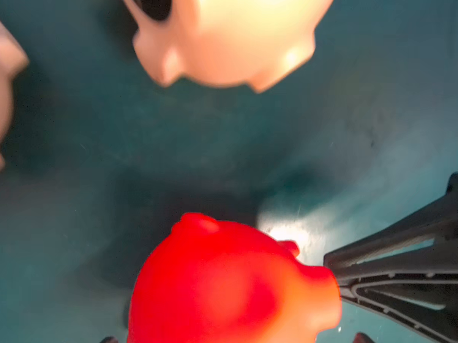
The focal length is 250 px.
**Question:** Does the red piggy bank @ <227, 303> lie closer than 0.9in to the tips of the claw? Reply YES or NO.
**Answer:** YES

